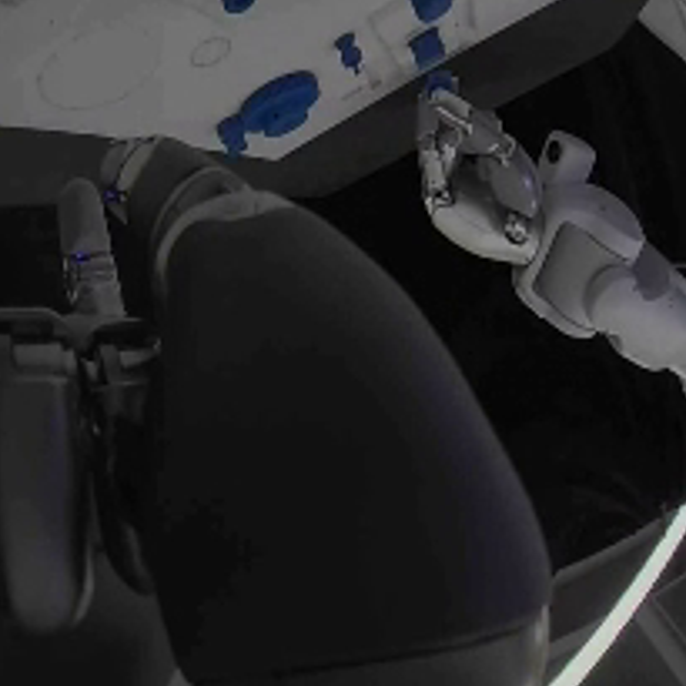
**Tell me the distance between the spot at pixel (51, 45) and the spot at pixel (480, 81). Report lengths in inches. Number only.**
20.4

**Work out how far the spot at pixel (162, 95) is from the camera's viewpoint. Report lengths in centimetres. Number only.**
22.7

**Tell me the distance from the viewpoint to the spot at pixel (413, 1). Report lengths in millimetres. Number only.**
157

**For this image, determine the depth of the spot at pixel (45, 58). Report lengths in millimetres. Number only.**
144

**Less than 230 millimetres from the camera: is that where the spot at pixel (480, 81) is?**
no

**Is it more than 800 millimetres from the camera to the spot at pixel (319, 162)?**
no

